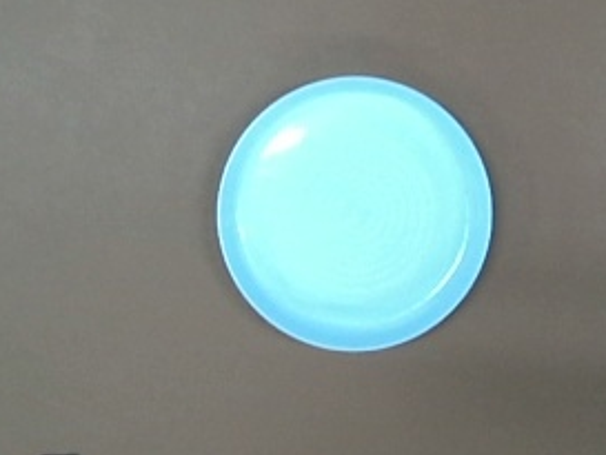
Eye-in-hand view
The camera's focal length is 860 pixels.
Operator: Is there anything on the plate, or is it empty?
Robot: It's empty.
Operator: Quick check: the blue plate at column 356, row 211 wider than 0.1 metres?
Robot: yes
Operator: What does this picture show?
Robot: A round, light blue plate sits on a plain grey-brown surface.
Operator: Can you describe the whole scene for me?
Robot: A shiny, round plate in bright light blue lies on a plain grey-brown surface, seen from above. Light reflects off its upper left side, and faint circular rings show in its middle. The surface around it is mostly bare, with just a small dark shape at the bottom left edge.
